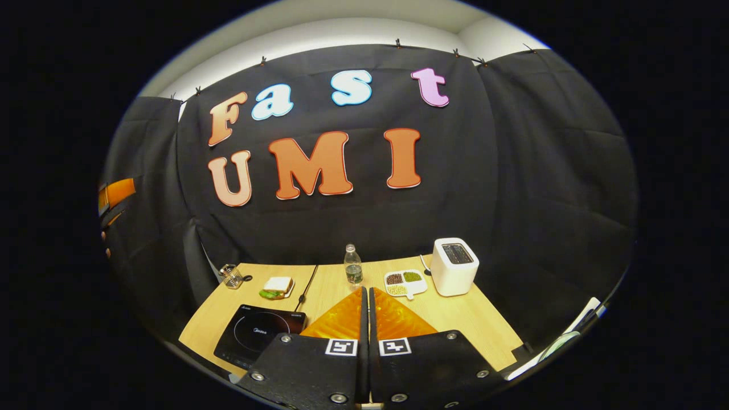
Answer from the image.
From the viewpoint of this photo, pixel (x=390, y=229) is 839 millimetres away.
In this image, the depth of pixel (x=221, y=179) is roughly 729 millimetres.
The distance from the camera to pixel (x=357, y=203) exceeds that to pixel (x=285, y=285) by 199 millimetres.
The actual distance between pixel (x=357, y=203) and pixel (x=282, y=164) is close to 397 millimetres.
